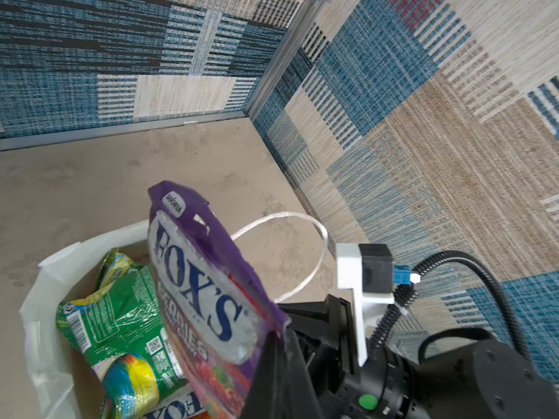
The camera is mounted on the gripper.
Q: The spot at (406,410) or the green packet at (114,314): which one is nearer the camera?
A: Looks like the spot at (406,410).
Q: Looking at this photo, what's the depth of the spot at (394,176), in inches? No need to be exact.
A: Estimated at 23in.
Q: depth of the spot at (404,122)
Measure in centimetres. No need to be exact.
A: Around 52cm.
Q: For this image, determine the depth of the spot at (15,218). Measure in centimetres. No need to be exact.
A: Roughly 38cm from the viewpoint.
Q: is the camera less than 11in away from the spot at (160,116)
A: Nope
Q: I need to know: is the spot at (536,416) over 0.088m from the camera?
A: Yep
